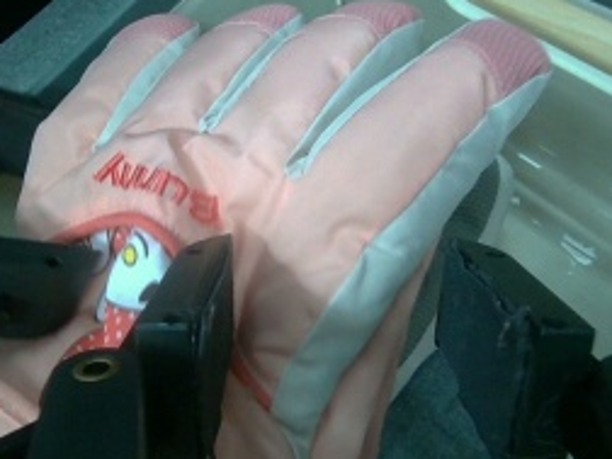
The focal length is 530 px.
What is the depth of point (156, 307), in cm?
7.0
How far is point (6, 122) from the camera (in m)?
0.143
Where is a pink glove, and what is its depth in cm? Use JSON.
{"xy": [270, 129], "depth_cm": 10.1}
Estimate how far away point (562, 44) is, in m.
0.151
